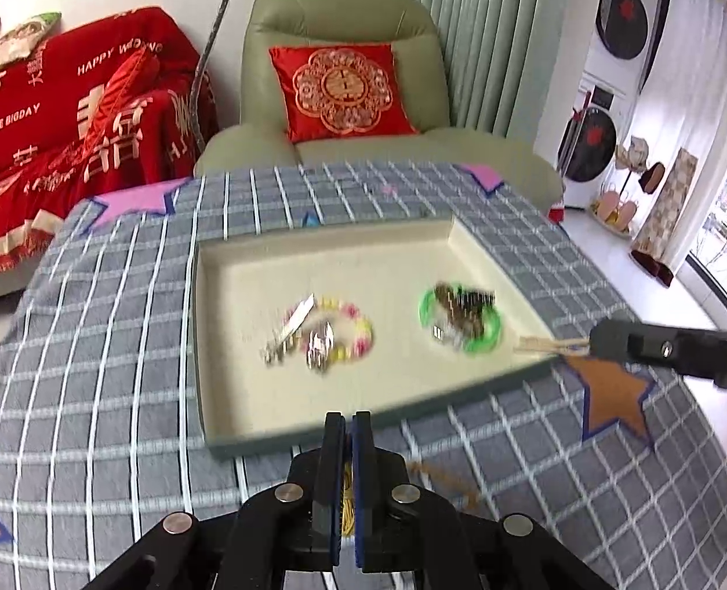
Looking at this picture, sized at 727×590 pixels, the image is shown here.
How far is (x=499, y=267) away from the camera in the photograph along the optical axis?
294 millimetres

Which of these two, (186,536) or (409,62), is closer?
(186,536)

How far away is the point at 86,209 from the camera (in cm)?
34.1

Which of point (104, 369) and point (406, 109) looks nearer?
point (104, 369)

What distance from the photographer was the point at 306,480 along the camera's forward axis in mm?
79

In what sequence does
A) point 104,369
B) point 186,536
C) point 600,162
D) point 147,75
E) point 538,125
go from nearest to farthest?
point 186,536
point 104,369
point 147,75
point 538,125
point 600,162

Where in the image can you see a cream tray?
(207, 340)

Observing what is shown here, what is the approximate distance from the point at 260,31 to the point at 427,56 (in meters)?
0.625

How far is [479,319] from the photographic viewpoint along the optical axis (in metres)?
0.249

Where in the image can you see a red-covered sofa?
(27,126)

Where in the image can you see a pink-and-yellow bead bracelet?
[362,329]

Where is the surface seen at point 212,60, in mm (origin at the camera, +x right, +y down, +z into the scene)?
(-642, -1059, 1229)

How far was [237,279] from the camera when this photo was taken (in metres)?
0.263

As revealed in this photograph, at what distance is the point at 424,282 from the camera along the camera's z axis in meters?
0.285

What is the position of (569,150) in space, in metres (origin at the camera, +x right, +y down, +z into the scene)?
(0.970, -0.706, 1.398)

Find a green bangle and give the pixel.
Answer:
(485, 340)

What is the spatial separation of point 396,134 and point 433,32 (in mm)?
630

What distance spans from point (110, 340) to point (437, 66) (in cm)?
144.3

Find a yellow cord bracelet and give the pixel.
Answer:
[347,491]

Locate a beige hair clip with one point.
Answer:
(549, 347)

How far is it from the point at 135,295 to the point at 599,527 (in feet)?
1.137

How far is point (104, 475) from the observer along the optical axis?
5.08 inches

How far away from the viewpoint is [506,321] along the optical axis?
26.1cm
